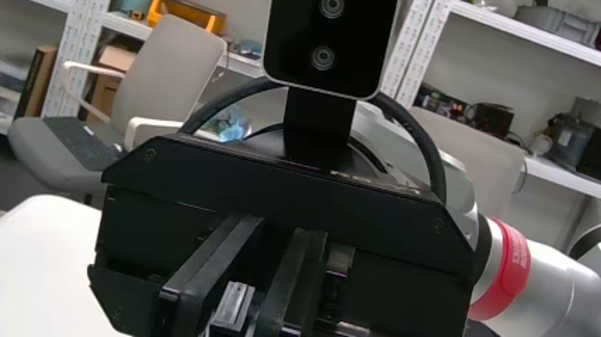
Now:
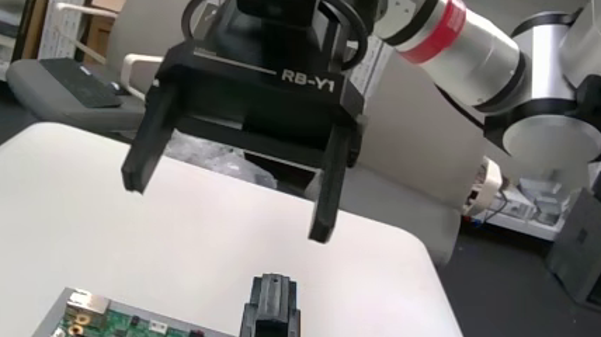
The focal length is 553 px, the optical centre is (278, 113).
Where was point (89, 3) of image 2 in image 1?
[96, 61]
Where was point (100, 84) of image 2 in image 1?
[102, 146]
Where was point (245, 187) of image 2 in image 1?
hidden
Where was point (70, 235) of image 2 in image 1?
[61, 329]
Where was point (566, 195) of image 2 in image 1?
hidden
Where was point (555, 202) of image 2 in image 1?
hidden
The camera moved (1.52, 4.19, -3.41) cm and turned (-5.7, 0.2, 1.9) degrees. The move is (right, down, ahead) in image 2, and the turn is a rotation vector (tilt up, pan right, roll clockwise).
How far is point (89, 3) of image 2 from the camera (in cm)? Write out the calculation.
Same point in image 1: (96, 61)
Lens distortion: small
Without the rotation = (96, 61) rotated by (5.7, -0.2, -1.9) degrees = (89, 11)
Parallax in y = 11 − 3 = 8 px, too small to triangulate
Estimated depth ≈ 248.2 cm
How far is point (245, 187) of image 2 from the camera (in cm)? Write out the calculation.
Same point in image 1: hidden, so can't triangulate
Estimated depth ≈ 97.2 cm
